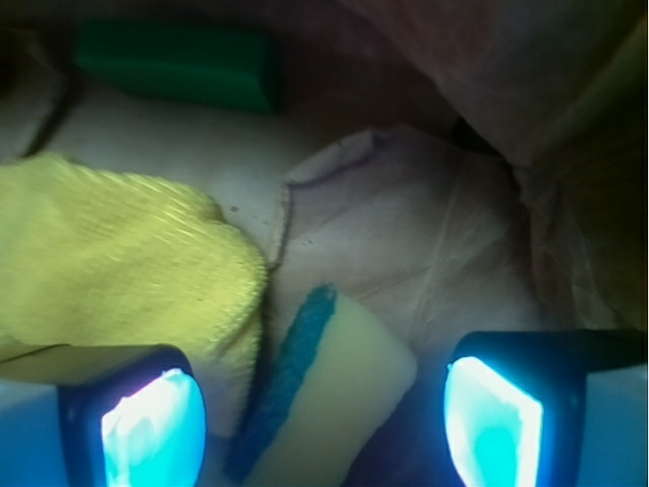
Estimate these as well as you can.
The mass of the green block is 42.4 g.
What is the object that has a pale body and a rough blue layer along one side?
It appears to be a cleaning sponge with a scouring layer.
Quick one: depth of the yellow cloth at pixel (113, 264)? Roughly is fine.
About 79 millimetres.
What's the depth of the slim green block at pixel (177, 66) in this frame? Roughly is fine.
About 94 millimetres.
Work out how far the spot at pixel (340, 390) is from the camera's viewpoint. Roughly is fine.
About 77 millimetres.
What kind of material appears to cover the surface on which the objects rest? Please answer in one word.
Fabric
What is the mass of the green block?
42.4 g
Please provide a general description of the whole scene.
A dimly lit, pale, creased surface holds a textured yellow cloth, a pale sponge with a blue scouring side, and a green block. Folds of dark material hang at the upper right. Two gripper fingers with bright bluish glowing faces are visible at the bottom corners.
If you stretched a string from the yellow cloth at pixel (113, 264) straight to the slim green block at pixel (177, 66), how long would it be? Roughly is fine.
About 60 millimetres.
